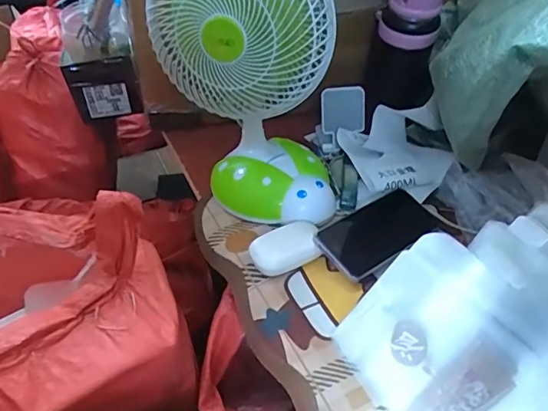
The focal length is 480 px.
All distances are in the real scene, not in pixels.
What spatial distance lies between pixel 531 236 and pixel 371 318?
176 millimetres

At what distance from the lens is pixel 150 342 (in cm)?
47.6

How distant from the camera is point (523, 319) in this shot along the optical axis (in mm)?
422

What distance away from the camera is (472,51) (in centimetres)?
42.7

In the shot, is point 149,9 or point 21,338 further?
point 149,9

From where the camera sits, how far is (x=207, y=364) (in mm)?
614

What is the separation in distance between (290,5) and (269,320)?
1.070 feet

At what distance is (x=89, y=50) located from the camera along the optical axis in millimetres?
758

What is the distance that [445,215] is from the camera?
0.644 meters

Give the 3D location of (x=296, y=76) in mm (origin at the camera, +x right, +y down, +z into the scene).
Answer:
(25, -142, 531)

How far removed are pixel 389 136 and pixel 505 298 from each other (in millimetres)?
306

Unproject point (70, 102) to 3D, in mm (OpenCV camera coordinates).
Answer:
(-364, -184, 862)

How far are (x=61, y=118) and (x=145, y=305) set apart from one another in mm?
545

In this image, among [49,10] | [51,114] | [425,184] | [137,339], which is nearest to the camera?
[137,339]

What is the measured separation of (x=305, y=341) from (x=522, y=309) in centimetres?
20.7

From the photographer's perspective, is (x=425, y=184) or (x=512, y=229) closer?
(x=512, y=229)

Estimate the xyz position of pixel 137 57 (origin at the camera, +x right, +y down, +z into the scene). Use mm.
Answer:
(-213, -231, 754)

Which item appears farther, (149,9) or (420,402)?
(149,9)

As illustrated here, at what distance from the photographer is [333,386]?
461mm

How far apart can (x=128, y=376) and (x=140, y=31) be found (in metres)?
0.482

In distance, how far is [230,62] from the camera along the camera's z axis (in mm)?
509

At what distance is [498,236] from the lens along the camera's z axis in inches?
18.73

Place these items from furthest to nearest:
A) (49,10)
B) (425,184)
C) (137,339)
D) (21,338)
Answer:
(49,10) → (425,184) → (137,339) → (21,338)
